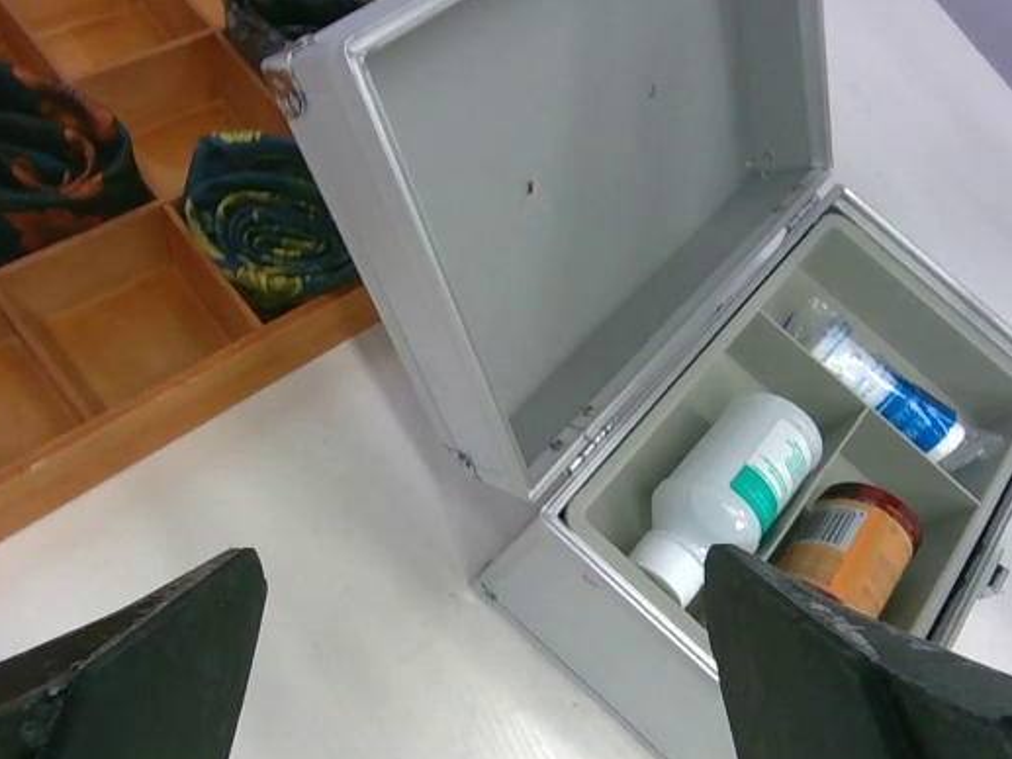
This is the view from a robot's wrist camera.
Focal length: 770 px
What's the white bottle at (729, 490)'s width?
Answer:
About 0.042 meters
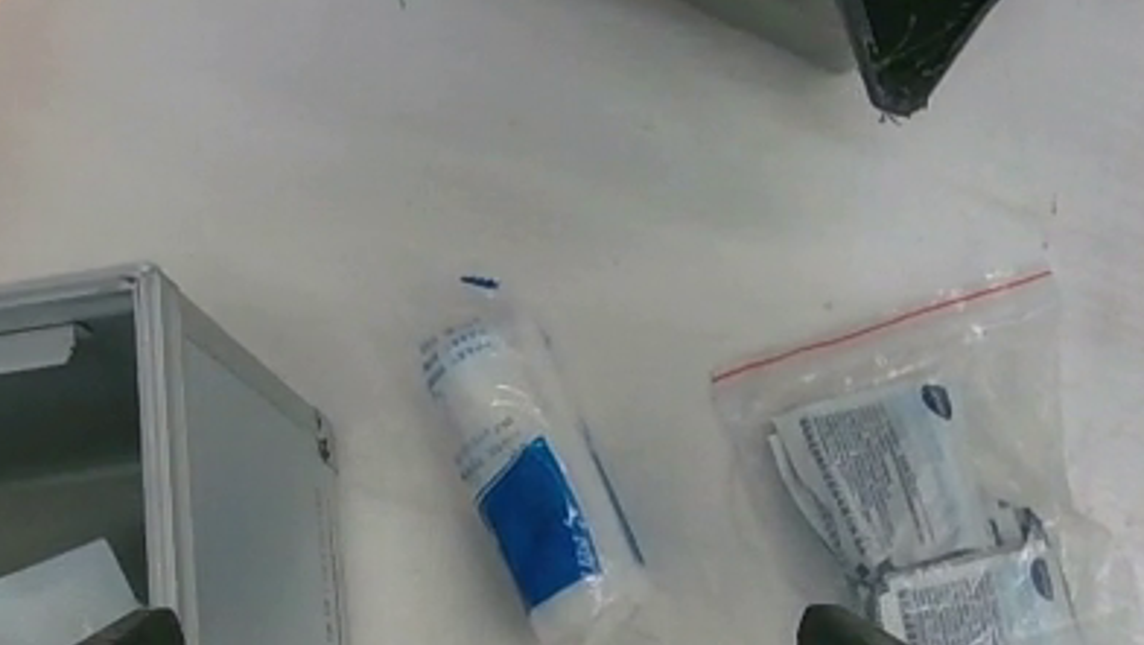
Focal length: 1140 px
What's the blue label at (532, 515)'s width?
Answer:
About 0.022 meters
